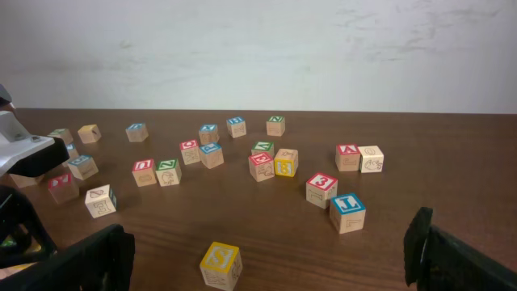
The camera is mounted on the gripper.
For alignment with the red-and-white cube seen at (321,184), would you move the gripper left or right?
My answer: right.
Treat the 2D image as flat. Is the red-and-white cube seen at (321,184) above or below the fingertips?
In the 2D image, the red-and-white cube seen at (321,184) is above the fingertips.
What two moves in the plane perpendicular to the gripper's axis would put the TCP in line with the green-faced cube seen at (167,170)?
The alignment correction needed for the green-faced cube seen at (167,170) in the tool frame is 13.9 centimeters to the left and 13.3 centimeters down.
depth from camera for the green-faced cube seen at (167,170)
The green-faced cube seen at (167,170) sits about 40.5 centimeters away.
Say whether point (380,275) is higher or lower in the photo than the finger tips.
Point (380,275) is lower in the photo.
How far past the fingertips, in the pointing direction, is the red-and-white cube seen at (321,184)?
Approximately 21.3 centimeters.
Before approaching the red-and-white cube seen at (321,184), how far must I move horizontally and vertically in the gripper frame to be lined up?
In the gripper frame, pointing the fingers straight at the red-and-white cube seen at (321,184) calls for a shift of 8.3 centimeters to the right and 11.5 centimeters down.
